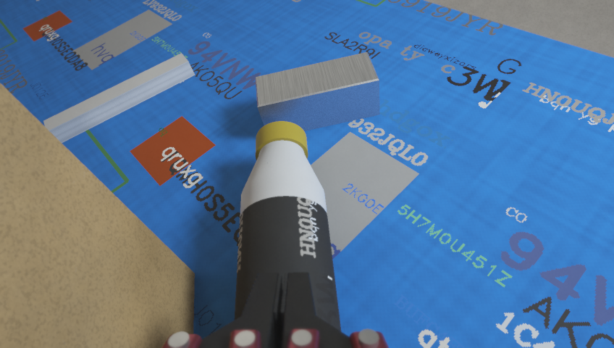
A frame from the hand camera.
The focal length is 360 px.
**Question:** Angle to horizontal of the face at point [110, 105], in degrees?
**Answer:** ~89°

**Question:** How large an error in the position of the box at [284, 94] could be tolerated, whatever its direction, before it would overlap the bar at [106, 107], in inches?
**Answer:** ~3.4 in

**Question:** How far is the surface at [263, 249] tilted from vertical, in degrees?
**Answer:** ~77°

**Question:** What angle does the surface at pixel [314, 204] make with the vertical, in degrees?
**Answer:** ~37°

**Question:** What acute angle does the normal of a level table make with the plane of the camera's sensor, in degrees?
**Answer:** ~51°

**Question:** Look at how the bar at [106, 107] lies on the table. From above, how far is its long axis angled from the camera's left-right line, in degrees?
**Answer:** ~34°

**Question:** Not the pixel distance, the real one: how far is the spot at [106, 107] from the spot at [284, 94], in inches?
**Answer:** ~6.1 in

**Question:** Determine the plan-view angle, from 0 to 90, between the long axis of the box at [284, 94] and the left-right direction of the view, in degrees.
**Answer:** ~8°

